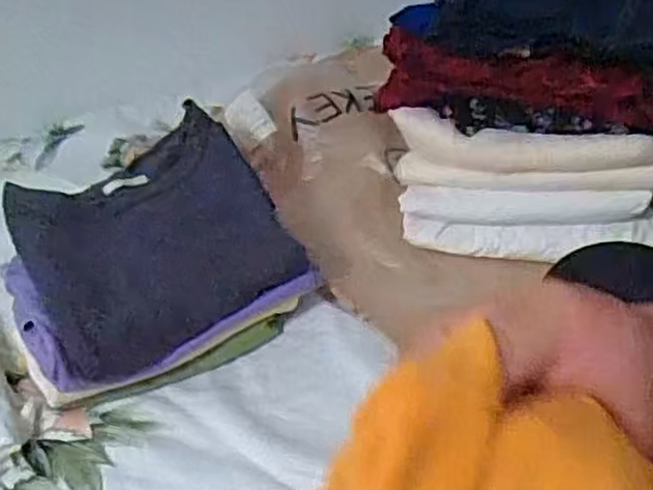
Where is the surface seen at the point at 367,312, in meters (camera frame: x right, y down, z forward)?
(0.035, 0.056, 0.634)

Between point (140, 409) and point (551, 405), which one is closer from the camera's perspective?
point (551, 405)

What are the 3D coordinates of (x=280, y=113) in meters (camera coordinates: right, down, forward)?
(-0.047, -0.136, 0.783)

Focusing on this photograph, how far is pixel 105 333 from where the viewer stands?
0.593 meters

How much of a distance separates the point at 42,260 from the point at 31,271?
1.3 cm

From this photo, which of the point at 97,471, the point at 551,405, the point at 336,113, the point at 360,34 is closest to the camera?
the point at 551,405

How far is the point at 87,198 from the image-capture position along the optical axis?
26.01 inches

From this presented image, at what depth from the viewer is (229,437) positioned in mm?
597

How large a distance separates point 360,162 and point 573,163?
0.704ft

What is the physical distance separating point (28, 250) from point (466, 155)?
0.386 meters

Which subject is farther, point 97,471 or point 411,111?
point 411,111

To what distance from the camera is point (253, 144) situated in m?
0.766

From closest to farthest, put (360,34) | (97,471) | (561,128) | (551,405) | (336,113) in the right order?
1. (551,405)
2. (97,471)
3. (561,128)
4. (336,113)
5. (360,34)

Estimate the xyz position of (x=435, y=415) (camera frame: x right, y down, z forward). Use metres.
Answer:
(0.027, 0.043, 0.189)

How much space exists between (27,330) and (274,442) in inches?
8.70

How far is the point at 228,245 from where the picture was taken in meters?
0.643

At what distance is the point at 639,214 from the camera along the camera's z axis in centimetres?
65.3

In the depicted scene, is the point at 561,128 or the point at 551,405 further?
the point at 561,128

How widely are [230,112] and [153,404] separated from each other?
12.33 inches

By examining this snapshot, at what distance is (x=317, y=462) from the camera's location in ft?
1.892

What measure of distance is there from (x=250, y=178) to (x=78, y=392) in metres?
0.235

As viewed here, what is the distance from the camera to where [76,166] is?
88.6 centimetres

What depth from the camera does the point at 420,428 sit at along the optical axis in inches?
7.41
